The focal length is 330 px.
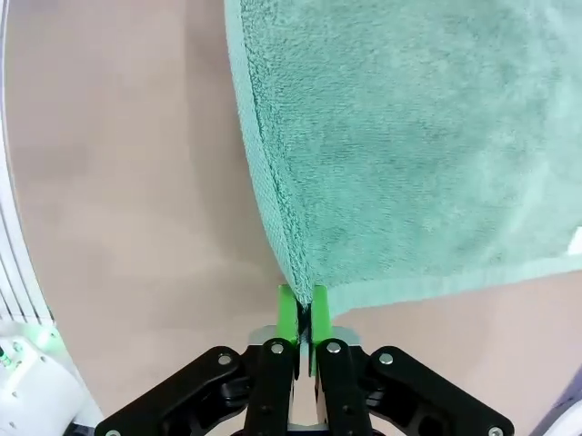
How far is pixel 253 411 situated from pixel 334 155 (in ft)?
0.360

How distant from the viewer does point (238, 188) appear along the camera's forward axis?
16.3 cm

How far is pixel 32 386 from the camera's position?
0.305m

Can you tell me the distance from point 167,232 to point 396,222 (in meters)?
0.120

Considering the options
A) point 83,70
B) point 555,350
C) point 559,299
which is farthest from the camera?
point 555,350

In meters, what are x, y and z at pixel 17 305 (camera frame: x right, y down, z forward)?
(-0.381, 0.112, 0.334)

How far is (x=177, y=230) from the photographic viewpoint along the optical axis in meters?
0.169

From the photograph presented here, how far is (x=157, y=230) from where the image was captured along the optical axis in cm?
16.8

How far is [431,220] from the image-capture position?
6.47 inches

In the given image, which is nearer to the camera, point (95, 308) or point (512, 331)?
point (95, 308)

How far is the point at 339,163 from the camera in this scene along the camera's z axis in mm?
148

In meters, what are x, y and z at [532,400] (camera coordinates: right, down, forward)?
(0.316, 0.230, 0.305)

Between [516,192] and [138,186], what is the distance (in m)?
0.213

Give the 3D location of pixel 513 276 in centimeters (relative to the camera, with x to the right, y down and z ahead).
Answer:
(15.3, 3.5, 19.0)

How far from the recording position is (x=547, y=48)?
12.6 centimetres

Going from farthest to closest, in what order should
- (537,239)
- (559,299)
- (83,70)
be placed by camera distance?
1. (559,299)
2. (537,239)
3. (83,70)

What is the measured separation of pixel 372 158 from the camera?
0.486ft

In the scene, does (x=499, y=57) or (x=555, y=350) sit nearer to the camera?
(x=499, y=57)

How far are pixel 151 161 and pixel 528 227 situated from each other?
22.8cm

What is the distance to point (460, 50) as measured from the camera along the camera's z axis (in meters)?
0.129

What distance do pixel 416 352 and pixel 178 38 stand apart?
25.4 centimetres

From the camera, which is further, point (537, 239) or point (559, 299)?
point (559, 299)

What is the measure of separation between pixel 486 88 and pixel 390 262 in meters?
0.107
